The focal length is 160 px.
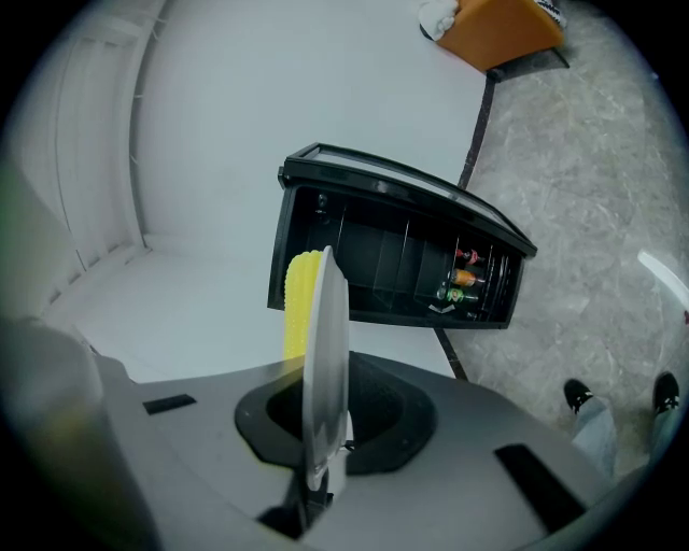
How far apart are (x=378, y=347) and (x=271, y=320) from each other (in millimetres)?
613

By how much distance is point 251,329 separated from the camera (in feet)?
2.477

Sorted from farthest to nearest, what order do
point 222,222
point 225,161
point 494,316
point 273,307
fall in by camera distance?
point 222,222, point 225,161, point 494,316, point 273,307

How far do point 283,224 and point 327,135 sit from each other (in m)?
0.751

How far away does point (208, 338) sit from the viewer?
2.092 ft

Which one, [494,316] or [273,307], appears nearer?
[273,307]

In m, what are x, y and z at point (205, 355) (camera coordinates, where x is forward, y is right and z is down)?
(0.570, -0.650, 0.375)

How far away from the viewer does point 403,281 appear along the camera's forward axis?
794mm

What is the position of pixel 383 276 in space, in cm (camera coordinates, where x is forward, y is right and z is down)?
(77.8, 18.9, 0.4)

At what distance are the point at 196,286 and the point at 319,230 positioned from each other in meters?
0.919

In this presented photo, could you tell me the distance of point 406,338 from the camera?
0.954m

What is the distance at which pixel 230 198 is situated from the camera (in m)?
0.902

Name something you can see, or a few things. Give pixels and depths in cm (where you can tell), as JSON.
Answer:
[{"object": "plate", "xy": [326, 345]}, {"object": "fridge", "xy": [366, 253], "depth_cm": 75.2}, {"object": "corn", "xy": [298, 308]}]

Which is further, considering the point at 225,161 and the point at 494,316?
the point at 225,161

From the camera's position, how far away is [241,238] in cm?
105.0

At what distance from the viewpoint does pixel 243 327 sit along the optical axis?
75.0cm

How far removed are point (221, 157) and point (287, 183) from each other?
882 millimetres

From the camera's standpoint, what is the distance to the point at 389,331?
0.967 metres
